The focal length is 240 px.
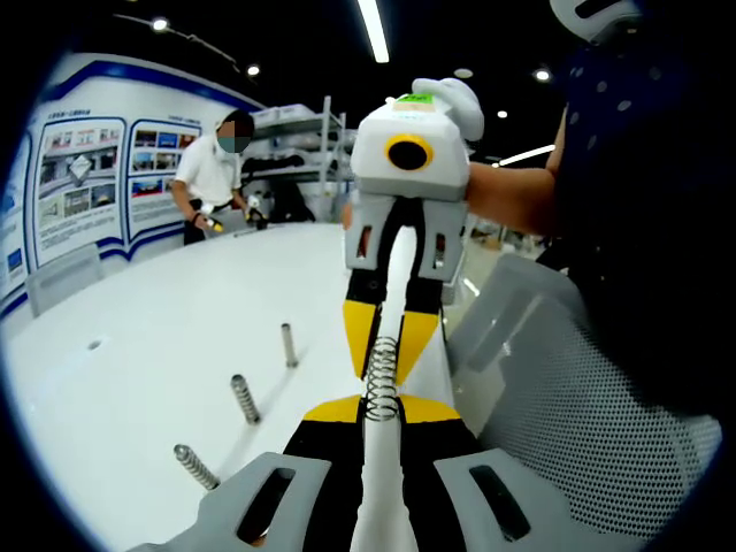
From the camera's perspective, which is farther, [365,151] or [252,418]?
[252,418]

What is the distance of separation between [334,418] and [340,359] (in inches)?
8.94

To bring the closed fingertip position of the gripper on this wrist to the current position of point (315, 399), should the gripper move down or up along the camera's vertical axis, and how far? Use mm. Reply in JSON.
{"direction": "down", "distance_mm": 66}

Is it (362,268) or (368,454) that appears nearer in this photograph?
(362,268)

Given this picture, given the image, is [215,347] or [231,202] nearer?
[215,347]

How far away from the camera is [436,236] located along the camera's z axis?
155 mm

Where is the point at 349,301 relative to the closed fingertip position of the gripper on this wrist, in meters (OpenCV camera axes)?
(-0.019, -0.047, 0.031)

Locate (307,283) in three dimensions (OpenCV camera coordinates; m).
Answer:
(-0.158, 0.001, 0.559)

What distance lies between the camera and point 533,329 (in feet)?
0.680

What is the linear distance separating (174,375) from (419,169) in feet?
1.166

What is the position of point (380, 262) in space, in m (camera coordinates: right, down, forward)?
(0.003, -0.013, 0.157)

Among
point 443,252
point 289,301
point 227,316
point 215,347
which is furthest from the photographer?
point 289,301

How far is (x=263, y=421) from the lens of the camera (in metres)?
0.196

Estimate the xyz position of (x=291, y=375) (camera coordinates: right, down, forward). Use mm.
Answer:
(-101, 111, 268)

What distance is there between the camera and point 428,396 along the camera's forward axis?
247mm

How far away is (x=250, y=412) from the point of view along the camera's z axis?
18.6cm

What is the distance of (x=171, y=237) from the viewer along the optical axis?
175.7cm

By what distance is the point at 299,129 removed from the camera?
219.5 centimetres

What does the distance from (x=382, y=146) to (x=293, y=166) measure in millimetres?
2396

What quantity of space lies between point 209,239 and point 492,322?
1376 mm

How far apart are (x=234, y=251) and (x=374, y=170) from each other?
0.907m

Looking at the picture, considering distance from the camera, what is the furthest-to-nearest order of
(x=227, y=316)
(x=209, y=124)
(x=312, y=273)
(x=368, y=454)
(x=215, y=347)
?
(x=209, y=124) > (x=312, y=273) > (x=227, y=316) > (x=215, y=347) > (x=368, y=454)

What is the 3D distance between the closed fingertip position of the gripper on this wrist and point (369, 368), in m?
0.030

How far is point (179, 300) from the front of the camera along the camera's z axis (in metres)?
0.418

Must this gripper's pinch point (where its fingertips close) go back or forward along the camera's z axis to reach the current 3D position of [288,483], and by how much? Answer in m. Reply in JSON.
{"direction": "back", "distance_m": 0.067}

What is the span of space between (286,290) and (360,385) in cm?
32.4

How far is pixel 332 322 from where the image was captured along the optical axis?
39.6 centimetres
